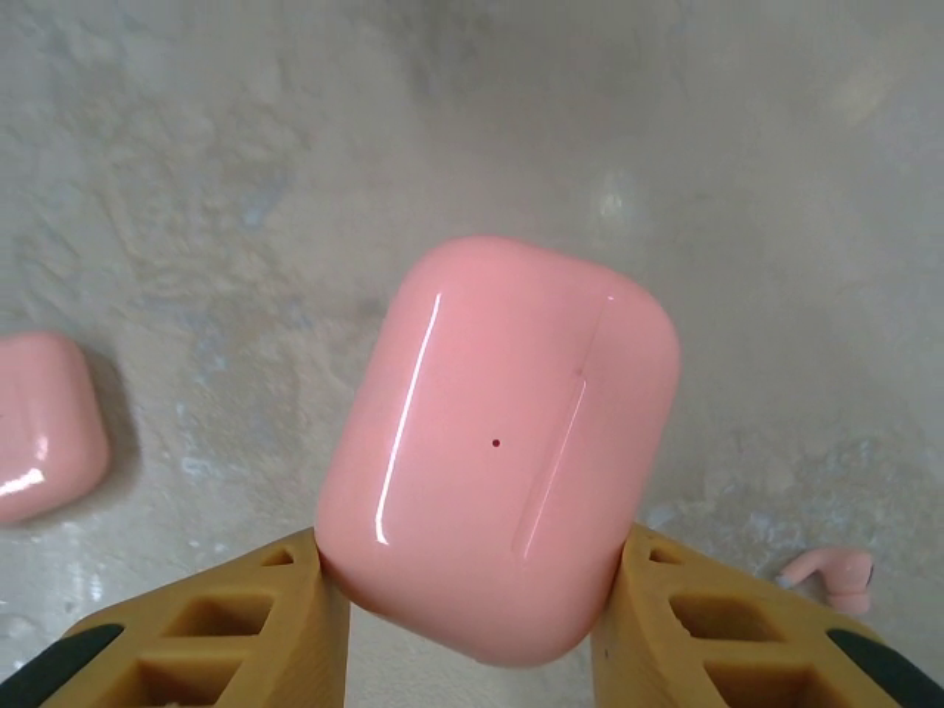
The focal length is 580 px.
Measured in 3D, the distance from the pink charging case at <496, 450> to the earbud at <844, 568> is 18.7 centimeters.
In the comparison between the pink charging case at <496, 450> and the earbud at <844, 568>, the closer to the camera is the pink charging case.
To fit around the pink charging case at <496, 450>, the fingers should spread 4.2 centimeters.
